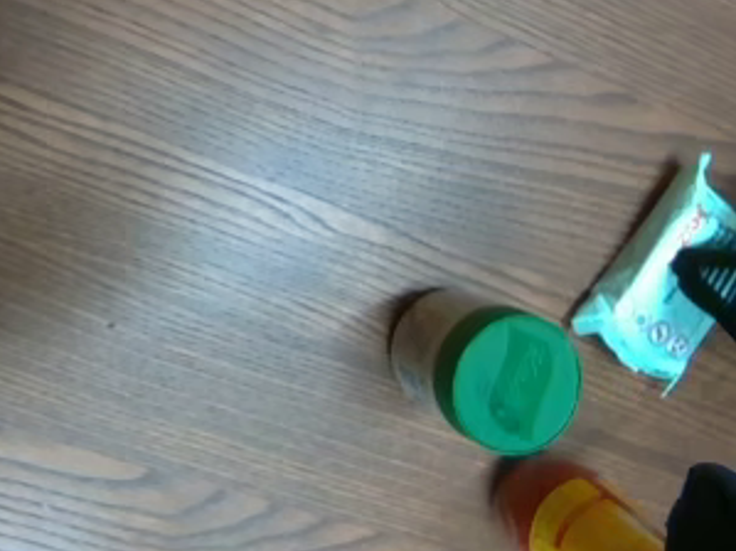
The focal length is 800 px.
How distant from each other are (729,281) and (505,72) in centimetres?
16.5

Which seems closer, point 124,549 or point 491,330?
point 491,330

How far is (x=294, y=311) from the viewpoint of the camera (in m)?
0.429

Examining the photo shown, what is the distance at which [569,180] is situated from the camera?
472mm

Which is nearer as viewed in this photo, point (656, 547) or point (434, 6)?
point (656, 547)

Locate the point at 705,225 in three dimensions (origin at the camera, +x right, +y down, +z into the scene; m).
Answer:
(0.187, -0.029, 0.467)

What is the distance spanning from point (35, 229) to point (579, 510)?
30.8cm

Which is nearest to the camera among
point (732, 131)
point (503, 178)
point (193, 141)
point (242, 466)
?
point (193, 141)

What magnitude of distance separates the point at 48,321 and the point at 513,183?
0.863 ft

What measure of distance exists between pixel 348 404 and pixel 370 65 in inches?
7.28

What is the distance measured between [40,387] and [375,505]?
19.3 centimetres

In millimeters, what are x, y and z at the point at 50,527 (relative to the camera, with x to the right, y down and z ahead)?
(-163, 129, 403)

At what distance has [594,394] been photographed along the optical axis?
1.617 feet

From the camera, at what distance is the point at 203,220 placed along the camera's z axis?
16.06 inches

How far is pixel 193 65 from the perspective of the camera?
15.63 inches

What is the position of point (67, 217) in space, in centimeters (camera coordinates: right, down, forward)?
(-15.1, -2.9, 38.6)

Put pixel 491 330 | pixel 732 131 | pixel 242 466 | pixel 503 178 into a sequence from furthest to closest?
pixel 732 131 → pixel 503 178 → pixel 242 466 → pixel 491 330

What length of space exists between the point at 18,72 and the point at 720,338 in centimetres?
43.3

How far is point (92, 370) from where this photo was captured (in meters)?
0.399

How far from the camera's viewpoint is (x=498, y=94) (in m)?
0.452

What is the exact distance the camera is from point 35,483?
397mm

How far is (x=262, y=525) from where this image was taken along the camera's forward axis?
438 mm

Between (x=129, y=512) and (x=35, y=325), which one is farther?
(x=129, y=512)
